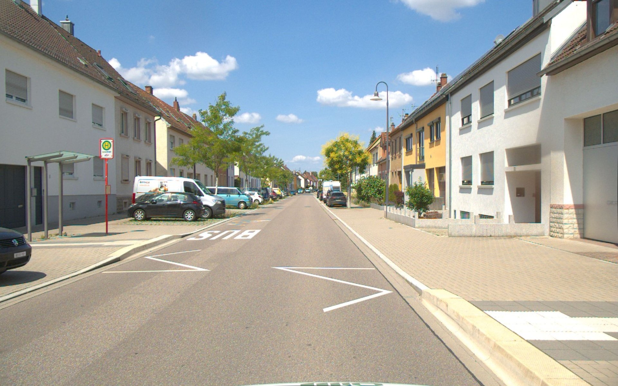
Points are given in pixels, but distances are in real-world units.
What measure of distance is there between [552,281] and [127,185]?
31.3m

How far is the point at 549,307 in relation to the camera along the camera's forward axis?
20.7 ft

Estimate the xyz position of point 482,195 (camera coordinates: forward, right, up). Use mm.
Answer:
(23653, 7647, -243)

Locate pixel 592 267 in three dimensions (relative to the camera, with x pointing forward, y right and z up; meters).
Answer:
(9.74, 5.22, -1.39)

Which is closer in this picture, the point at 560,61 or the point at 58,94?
the point at 560,61

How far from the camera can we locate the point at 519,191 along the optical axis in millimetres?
20499

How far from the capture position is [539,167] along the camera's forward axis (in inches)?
685

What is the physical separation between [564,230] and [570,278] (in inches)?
302

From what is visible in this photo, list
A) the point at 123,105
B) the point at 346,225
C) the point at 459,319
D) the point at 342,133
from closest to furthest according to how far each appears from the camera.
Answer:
the point at 459,319, the point at 346,225, the point at 123,105, the point at 342,133

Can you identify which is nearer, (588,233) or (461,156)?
(588,233)

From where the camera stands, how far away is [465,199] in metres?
26.4

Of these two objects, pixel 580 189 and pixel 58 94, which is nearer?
pixel 580 189

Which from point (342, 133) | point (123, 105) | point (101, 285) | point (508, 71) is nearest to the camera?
point (101, 285)

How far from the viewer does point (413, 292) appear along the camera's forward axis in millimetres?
8199

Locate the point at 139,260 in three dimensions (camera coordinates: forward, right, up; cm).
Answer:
(1223, -412, -159)

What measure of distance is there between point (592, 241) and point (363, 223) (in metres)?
11.7

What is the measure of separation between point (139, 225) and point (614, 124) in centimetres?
1931

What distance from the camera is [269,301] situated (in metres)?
7.27

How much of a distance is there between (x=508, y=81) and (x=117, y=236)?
15.7m

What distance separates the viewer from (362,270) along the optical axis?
10.3 meters

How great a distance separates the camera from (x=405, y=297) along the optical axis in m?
7.63

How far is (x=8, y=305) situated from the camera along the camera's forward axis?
24.1ft

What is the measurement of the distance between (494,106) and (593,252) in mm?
10938
